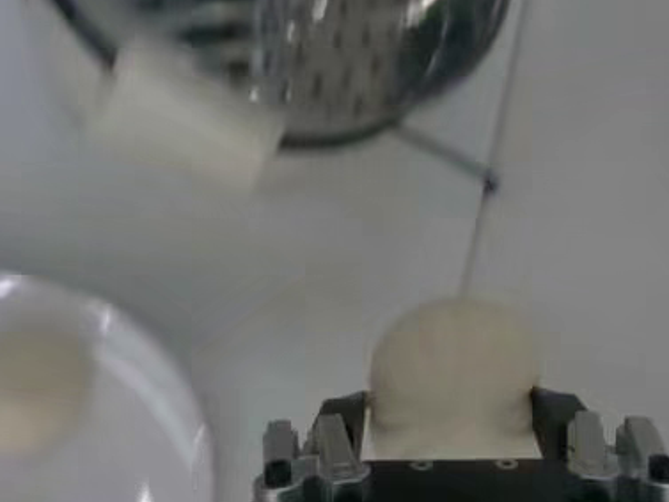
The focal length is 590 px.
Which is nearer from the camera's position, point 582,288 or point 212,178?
point 212,178

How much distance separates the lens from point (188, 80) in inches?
12.25

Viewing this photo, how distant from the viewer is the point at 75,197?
472 millimetres

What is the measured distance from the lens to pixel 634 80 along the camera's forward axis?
0.622m

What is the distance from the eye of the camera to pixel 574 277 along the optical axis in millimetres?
575

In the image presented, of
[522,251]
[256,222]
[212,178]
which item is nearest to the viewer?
[212,178]

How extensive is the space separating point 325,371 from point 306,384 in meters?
0.021

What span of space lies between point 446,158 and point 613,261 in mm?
206

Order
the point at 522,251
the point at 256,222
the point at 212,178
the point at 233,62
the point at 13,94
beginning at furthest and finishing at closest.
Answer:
the point at 522,251
the point at 256,222
the point at 13,94
the point at 233,62
the point at 212,178

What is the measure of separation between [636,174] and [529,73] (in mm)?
167

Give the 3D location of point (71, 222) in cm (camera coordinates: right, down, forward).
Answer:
(-19.3, -2.1, 47.0)

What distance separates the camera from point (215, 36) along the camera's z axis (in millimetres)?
377

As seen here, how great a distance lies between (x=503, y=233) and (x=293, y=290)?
0.759 ft

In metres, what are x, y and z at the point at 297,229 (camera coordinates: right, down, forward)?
(-0.032, -0.019, 0.543)

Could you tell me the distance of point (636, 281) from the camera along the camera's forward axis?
21.98 inches

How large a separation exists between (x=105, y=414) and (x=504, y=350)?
1.117ft

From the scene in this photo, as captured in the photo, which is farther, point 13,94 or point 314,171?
point 314,171

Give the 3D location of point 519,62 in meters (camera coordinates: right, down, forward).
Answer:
(0.211, -0.216, 0.653)

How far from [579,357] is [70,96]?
499 millimetres

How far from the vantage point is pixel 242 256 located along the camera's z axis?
0.519 m

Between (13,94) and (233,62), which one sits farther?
(13,94)

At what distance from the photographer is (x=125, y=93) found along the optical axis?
0.986ft

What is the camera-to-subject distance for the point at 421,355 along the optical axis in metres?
0.226
